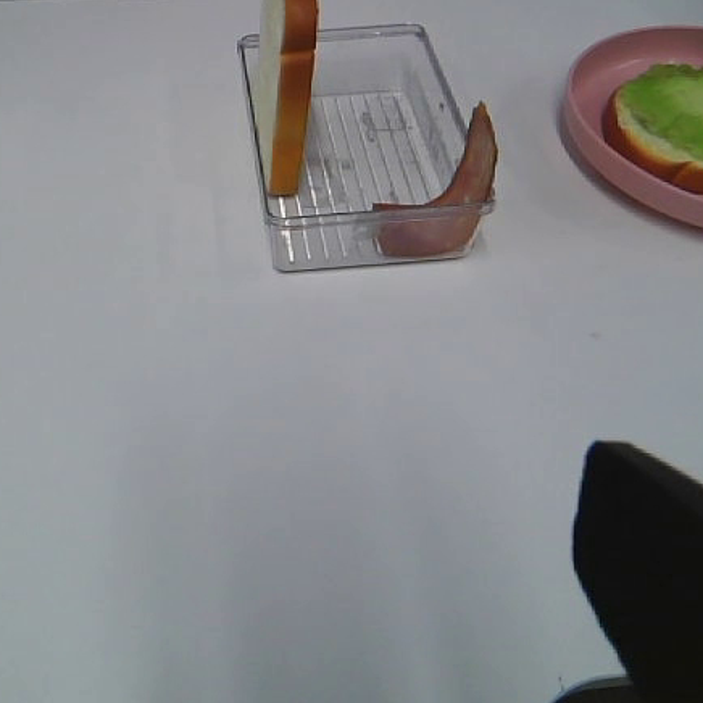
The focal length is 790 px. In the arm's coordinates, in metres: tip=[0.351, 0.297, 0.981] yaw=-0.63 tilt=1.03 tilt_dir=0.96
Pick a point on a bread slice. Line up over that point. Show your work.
Bread slice: at (279, 99)
Where the gripper would land: below the picture
Offset right in the picture ≈ 0.014 m
Offset up in the picture ≈ 0.332 m
Picture right, in the arm's axes = (cos(yaw), sin(yaw)) = (cos(-0.63), sin(-0.63)) = (0.808, -0.589)
Picture up, in the arm's axes = (-sin(yaw), cos(yaw)) = (0.589, 0.808)
Move = offset right × picture right + offset up × picture up = 0.014 × (0.808, -0.589) + 0.332 × (0.589, 0.808) = (0.207, 0.260) m
Target = tip + move = (0.351, 0.297) + (0.207, 0.260) = (0.558, 0.557) m
Distance to move = √(0.207² + 0.260²) = 0.332 m
Already lined up (within 0.02 m)? 0.332 ≥ 0.02, so no
